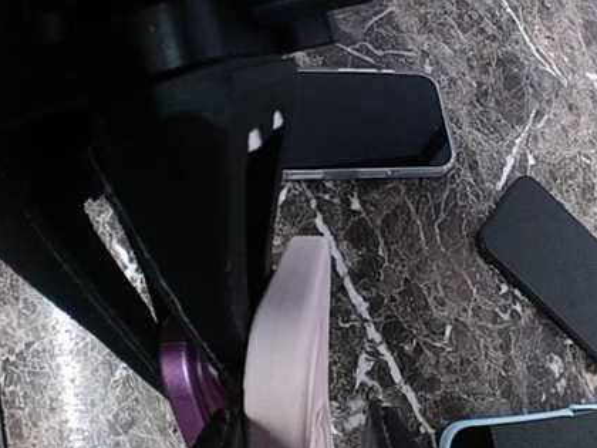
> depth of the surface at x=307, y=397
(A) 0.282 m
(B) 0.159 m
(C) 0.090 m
(C)
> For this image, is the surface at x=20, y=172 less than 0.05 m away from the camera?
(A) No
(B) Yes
(A)
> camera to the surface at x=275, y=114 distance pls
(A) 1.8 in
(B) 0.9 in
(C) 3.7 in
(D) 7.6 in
(C)
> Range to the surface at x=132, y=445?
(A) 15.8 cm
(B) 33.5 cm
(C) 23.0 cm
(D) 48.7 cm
(C)
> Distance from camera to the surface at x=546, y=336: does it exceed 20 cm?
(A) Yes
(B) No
(A)
